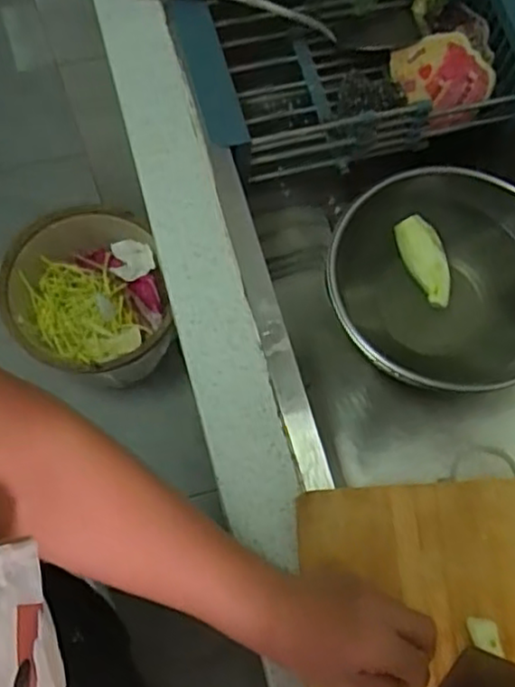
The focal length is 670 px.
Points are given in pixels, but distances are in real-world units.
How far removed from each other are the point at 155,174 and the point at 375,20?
37.9 cm

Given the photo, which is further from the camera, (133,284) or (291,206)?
(133,284)

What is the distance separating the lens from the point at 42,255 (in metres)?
1.201

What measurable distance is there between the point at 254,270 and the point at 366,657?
12.96 inches

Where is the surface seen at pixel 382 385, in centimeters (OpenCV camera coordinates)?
(14.5, 4.9, 77.3)

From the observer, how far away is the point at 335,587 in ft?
1.480

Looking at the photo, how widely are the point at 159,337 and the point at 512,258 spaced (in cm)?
57.9

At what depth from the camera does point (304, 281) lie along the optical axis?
3.161ft

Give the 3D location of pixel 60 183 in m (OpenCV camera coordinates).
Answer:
(-0.473, -0.385, 1.620)

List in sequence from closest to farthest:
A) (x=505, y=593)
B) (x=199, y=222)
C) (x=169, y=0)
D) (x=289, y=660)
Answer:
(x=289, y=660), (x=505, y=593), (x=199, y=222), (x=169, y=0)

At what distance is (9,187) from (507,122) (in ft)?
4.064

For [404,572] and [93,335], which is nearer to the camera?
[404,572]

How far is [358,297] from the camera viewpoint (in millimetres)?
698

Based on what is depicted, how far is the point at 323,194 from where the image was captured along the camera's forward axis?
906 mm

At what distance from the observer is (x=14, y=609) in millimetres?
259

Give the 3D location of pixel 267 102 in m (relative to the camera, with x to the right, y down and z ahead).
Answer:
(0.012, -0.280, 0.778)

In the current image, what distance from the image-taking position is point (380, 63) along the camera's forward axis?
2.484 feet

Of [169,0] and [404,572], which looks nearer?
[404,572]

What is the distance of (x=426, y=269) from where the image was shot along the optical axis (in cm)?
73.2

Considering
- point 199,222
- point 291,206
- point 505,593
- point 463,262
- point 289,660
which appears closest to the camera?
point 289,660

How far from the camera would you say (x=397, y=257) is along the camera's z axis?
76.7 cm

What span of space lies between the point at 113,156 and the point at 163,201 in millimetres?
608

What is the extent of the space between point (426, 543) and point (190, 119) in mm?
426
